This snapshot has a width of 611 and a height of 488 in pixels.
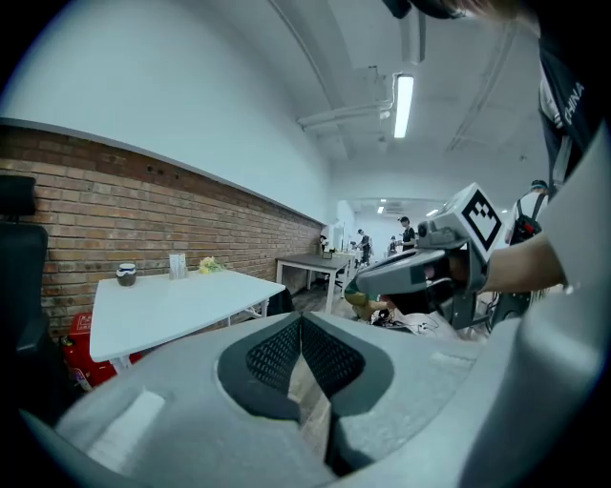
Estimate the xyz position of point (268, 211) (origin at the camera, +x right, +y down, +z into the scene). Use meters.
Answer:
(-0.413, -0.367, 1.668)

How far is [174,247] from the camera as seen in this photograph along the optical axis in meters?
0.78

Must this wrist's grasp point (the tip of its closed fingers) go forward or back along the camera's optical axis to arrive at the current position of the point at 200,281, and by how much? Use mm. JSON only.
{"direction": "forward", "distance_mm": 560}

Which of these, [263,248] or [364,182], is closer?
[263,248]

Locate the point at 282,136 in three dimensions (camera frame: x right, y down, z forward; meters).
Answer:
(-0.261, -1.291, 1.527)

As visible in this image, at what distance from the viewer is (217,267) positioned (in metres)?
0.90

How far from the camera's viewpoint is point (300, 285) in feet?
8.58

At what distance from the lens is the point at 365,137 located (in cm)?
253.5

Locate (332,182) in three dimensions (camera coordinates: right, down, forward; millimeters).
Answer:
(720, -1470, 3371)

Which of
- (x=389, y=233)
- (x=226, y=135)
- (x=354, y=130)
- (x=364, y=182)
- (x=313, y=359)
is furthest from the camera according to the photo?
(x=389, y=233)

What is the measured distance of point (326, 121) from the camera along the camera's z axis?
1752mm

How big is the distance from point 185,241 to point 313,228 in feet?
7.89

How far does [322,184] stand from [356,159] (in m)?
1.21

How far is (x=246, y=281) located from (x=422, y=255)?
84.4 cm

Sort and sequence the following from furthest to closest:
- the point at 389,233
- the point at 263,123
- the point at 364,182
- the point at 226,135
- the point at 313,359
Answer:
the point at 389,233, the point at 364,182, the point at 263,123, the point at 226,135, the point at 313,359

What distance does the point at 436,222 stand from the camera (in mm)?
153

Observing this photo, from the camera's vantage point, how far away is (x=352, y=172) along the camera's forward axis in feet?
10.39

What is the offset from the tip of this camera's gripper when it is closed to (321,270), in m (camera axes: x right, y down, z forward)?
(0.195, 0.273, 1.516)

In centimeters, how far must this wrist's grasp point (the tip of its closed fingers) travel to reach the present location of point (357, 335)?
4.7

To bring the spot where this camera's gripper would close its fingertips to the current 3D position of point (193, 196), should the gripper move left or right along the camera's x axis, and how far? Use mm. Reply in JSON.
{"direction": "left", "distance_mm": 806}

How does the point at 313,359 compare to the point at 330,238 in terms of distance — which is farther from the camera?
the point at 330,238

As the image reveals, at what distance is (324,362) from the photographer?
0.07 meters

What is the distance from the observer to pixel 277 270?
187.3 cm

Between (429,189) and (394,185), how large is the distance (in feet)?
2.52

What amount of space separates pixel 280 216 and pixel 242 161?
90.4 cm

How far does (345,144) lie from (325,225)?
1878 mm
